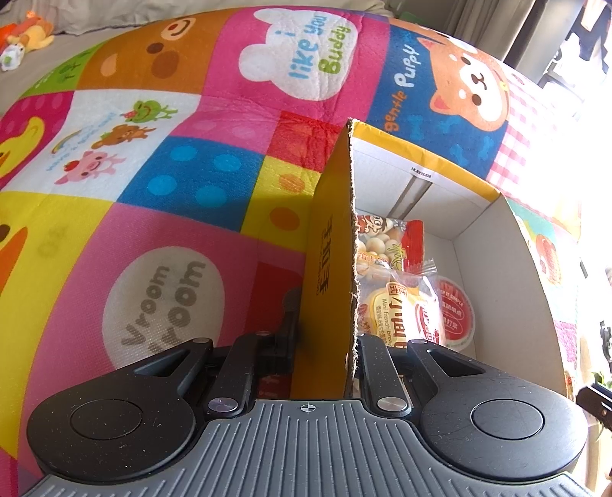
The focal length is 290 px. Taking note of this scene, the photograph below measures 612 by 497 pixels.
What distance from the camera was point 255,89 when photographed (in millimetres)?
288

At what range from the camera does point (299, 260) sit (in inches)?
7.60

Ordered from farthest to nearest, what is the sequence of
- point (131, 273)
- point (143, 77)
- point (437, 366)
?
point (143, 77)
point (131, 273)
point (437, 366)

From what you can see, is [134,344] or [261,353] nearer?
[261,353]

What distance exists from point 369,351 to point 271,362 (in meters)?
0.034

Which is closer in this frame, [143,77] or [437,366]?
[437,366]

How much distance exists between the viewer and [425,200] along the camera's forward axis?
0.737ft

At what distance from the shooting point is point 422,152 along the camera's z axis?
7.63 inches

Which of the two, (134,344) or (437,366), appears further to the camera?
(134,344)

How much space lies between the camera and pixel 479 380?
0.063 m

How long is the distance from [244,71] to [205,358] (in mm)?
315

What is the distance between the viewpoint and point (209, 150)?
0.232 m

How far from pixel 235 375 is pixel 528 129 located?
481 mm

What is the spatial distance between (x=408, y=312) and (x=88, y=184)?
25.4 cm

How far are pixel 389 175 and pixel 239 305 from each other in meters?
0.145

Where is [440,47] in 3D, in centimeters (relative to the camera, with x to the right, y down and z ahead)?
(18.1, -28.4, 28.5)

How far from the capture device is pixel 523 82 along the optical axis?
0.308 meters

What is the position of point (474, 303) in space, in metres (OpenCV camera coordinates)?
(0.142, 0.043, 0.213)

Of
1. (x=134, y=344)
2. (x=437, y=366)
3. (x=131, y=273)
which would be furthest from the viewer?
(x=131, y=273)

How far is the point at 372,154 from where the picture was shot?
0.197m

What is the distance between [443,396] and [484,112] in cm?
39.0

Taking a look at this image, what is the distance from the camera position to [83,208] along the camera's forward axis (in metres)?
0.163

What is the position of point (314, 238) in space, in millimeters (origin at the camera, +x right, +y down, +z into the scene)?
(4, -9, 176)
